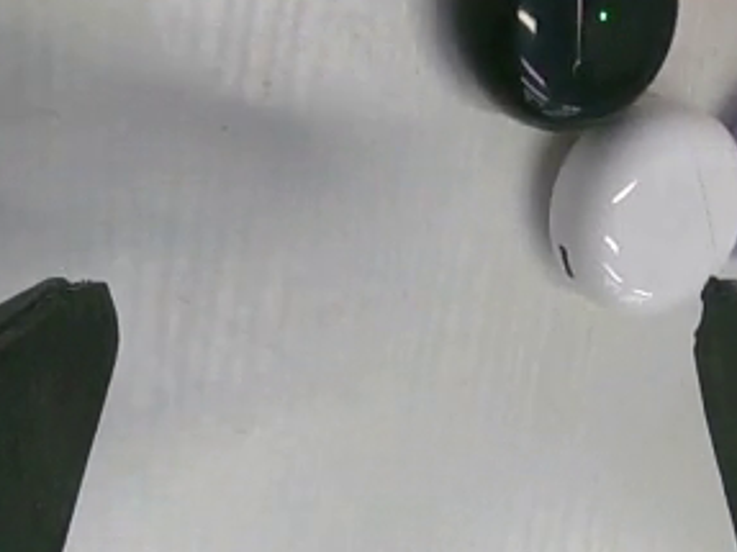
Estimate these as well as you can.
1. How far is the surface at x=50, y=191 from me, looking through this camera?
0.178 m.
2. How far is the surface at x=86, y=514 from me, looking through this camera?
0.202 m.
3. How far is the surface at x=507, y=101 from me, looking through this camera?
0.197 m.
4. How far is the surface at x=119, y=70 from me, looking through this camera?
0.176 m.
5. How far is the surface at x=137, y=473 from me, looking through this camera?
0.204 m.
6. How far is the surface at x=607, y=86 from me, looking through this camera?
0.198 m.
